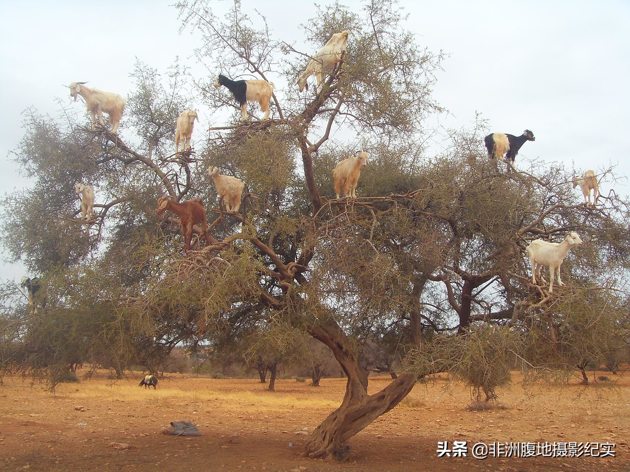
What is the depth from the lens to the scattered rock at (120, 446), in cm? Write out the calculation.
Edge pixels: (109, 444), (129, 447)
Actual size across the line of sight ≈ 38.7 cm
Apparent size = √((129 - 109)² + (447 - 444)²) = 20 px
Focal length ≈ 500 px
Distance from the camera = focal length × actual size / apparent size = 500 × 38.7 / 20 = 967.5 cm
